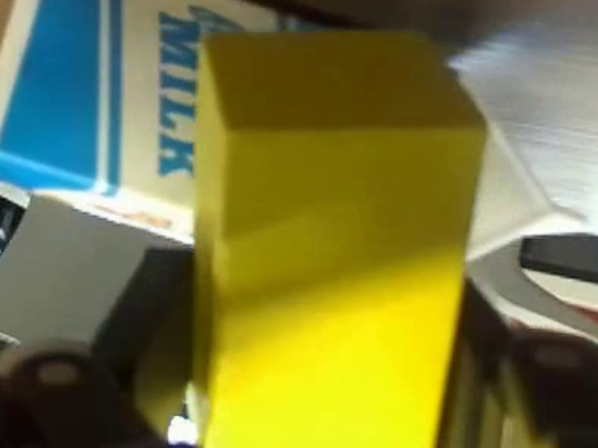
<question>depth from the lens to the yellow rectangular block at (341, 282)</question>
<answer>I'd say 14.2 cm.</answer>
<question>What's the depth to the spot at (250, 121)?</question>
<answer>Looks like 13.4 cm.</answer>
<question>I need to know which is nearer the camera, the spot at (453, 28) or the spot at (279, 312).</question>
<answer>The spot at (279, 312) is nearer the lens.</answer>
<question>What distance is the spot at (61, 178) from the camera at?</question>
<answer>It's 17.6 cm away.</answer>
